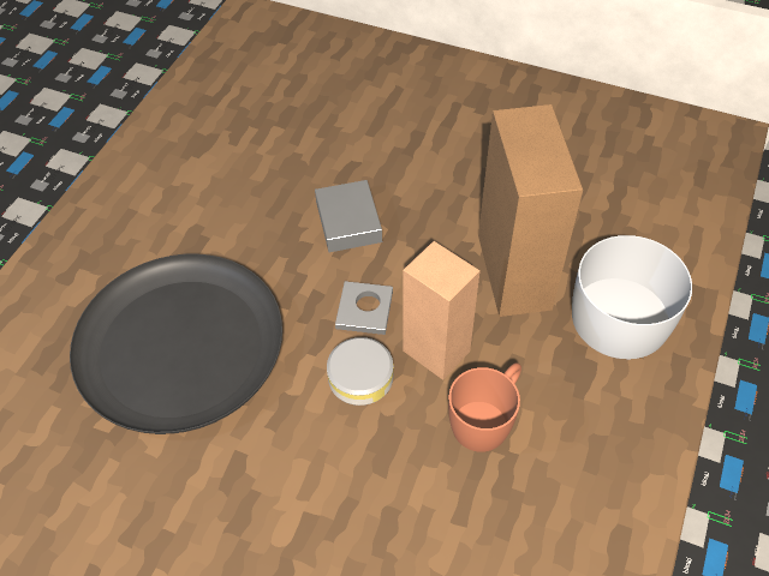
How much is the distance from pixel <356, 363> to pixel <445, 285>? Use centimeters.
18.2
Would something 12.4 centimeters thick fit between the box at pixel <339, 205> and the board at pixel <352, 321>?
No
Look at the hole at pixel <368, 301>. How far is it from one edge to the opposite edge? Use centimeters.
3.4
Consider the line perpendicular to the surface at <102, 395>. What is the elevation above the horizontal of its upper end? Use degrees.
70
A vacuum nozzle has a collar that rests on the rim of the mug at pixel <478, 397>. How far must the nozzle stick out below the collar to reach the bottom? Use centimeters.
7.1
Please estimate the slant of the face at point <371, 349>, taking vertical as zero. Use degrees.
89
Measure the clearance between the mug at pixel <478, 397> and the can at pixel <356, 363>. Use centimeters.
8.3
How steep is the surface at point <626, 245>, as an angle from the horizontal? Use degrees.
89
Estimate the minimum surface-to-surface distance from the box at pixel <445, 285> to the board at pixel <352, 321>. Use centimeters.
3.5
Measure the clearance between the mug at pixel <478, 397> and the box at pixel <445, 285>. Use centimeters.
3.7
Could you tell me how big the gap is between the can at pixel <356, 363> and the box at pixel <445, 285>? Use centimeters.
2.5
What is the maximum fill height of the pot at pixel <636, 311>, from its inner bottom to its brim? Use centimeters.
8.7
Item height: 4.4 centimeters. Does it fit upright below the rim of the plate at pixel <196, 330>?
No
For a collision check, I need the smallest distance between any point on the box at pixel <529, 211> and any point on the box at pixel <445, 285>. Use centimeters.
7.0
